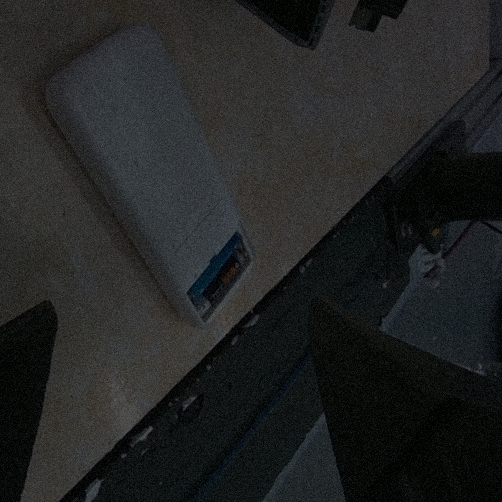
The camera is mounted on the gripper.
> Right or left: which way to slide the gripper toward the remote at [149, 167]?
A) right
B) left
B) left
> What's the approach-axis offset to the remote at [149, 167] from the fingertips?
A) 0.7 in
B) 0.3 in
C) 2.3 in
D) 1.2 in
C) 2.3 in
